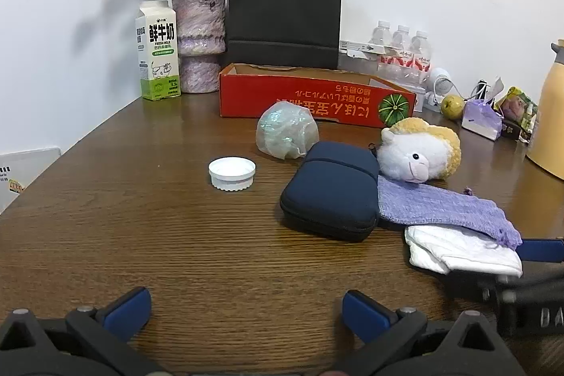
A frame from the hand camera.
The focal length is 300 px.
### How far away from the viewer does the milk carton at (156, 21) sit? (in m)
0.518 m

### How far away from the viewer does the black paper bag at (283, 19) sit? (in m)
0.564 m

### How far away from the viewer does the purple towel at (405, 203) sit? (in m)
0.238 m

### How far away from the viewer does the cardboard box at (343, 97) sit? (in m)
0.435 m

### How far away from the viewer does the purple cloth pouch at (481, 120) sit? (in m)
0.528 m

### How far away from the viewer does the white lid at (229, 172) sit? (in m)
0.256 m

